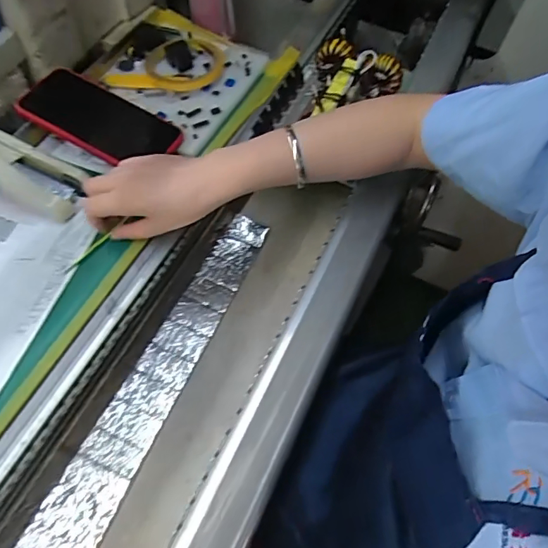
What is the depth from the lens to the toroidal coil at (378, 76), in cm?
57.7
